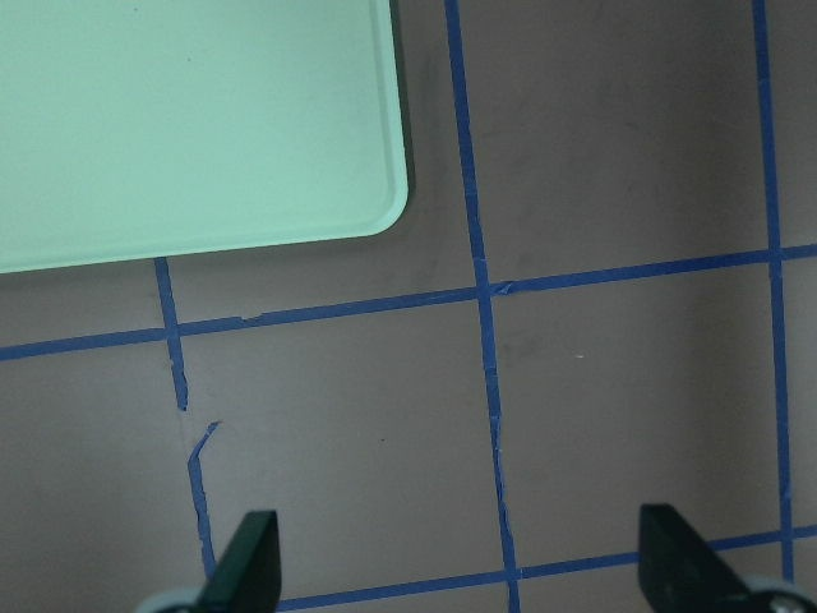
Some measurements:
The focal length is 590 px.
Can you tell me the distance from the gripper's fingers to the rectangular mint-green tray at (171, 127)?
38.6 cm
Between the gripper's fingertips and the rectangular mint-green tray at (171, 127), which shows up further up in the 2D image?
the rectangular mint-green tray at (171, 127)
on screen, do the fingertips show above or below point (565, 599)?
above
